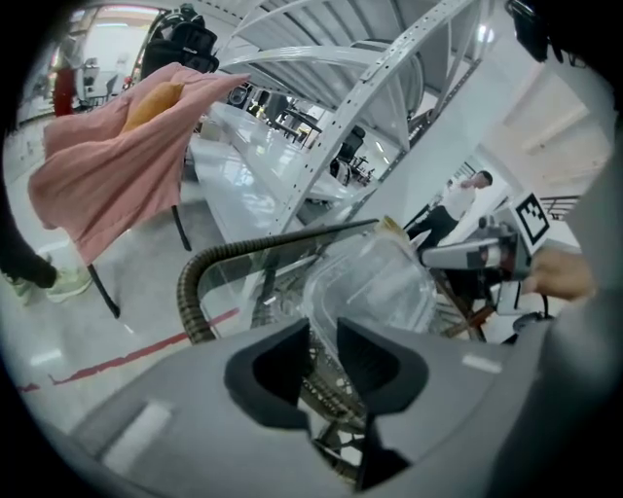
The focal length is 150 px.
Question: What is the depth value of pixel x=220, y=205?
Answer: 74.7 cm.

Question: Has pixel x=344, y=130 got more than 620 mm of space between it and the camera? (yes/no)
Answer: No.

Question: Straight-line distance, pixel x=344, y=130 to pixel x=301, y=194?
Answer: 17.6 cm.

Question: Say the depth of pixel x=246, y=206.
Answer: 86.9 cm.

